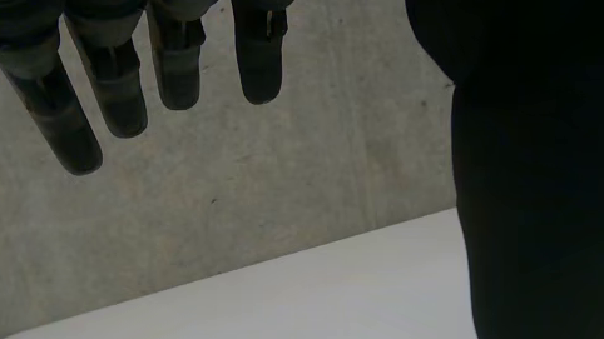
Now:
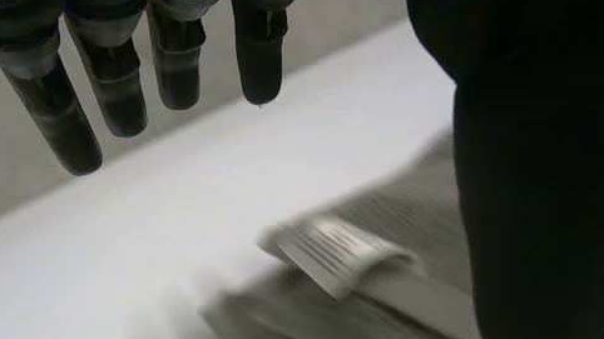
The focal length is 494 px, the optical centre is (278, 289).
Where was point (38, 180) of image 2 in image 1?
[253, 250]
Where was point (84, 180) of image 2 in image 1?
[295, 258]
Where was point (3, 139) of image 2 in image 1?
[236, 209]
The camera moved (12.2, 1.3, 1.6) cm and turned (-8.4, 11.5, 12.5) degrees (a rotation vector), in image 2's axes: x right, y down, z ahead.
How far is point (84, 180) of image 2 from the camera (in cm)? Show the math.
Same point in image 1: (295, 258)
Lens distortion: small
Without the rotation = (295, 258) rotated by (8.4, -11.5, -12.5) degrees = (179, 191)
Disparity in x = 179 - 84 = 95 px
Pixels from centre = 179 - 278 = -99 px
Depth = (focal length · move right - pixels from centre · move ahead) / disparity = (494 · 12.2 - (-99) · 1.6) / 95 = (6026.8 - (-158.4)) / 95 = 6185.2 / 95 = 65.1 cm
